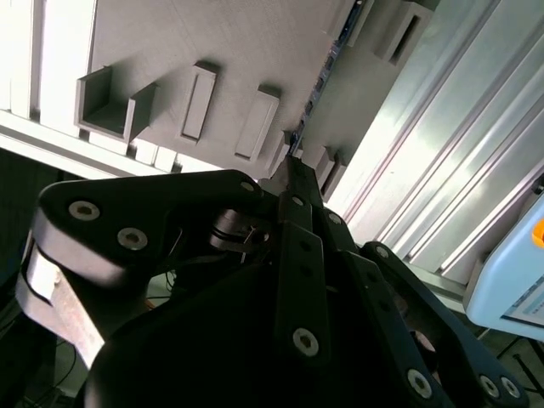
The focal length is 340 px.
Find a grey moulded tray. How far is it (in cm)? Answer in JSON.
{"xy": [117, 119], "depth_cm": 24.3}
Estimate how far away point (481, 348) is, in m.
0.090
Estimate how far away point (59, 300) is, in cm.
7.6
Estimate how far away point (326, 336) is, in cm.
6.9
